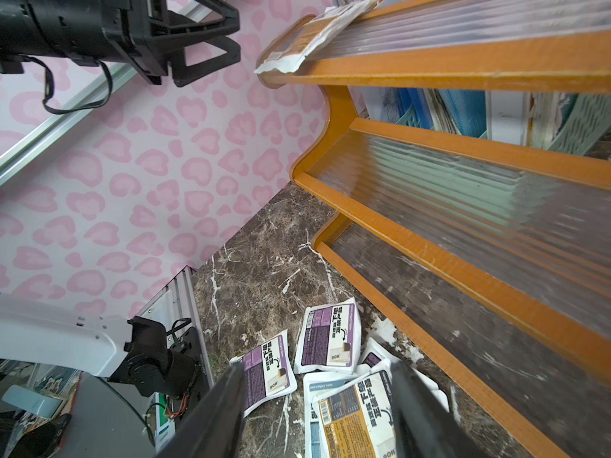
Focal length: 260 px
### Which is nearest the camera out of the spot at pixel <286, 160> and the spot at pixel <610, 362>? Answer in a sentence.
The spot at pixel <610, 362> is the nearer one.

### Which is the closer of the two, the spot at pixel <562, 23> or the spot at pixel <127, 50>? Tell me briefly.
Closer: the spot at pixel <562, 23>

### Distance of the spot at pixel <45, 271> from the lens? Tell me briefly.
23.6 inches.

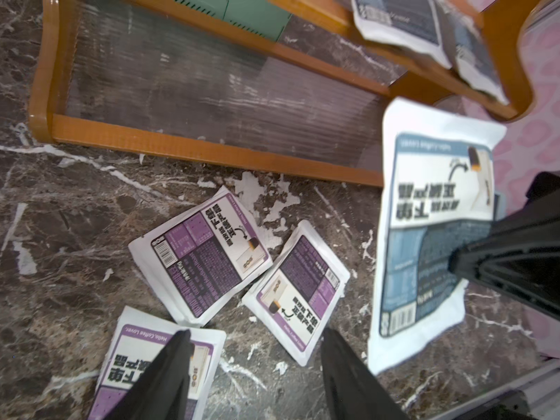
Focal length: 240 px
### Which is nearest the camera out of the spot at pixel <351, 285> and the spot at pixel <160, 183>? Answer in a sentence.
The spot at pixel <160, 183> is the nearer one.

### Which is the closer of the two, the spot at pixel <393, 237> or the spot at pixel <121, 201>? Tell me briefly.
Closer: the spot at pixel <393, 237>

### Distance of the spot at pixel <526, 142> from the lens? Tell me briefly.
25.0 inches.

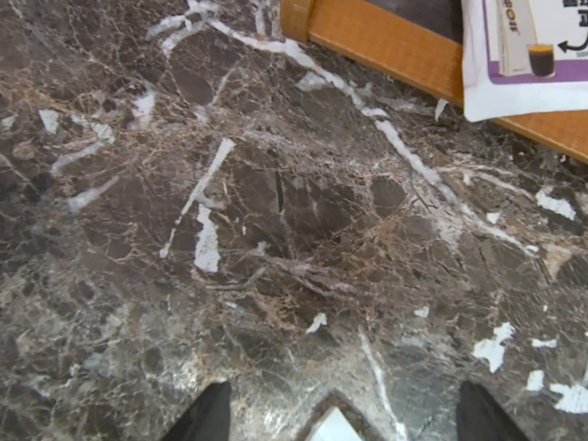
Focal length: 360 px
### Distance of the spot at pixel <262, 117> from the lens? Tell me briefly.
6.5 inches.

